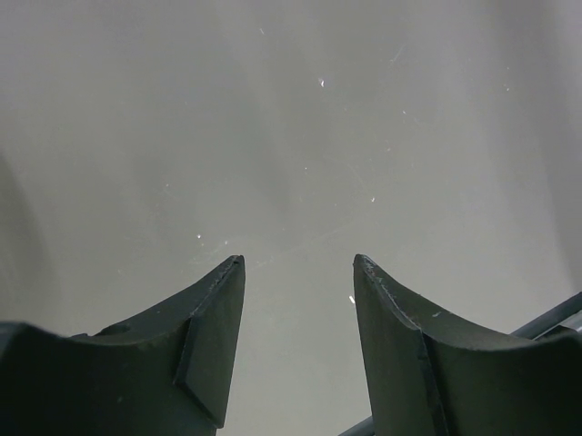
Pixel (40, 150) appears at a camera distance of 23.9 centimeters.
Comparing how far pixel (337, 411) and pixel (94, 123) are from the camera, the farther is pixel (337, 411).
The camera depth at pixel (348, 268) is 31.0 centimeters.
Pixel (500, 156) has a depth from the camera of 33.5 centimeters.
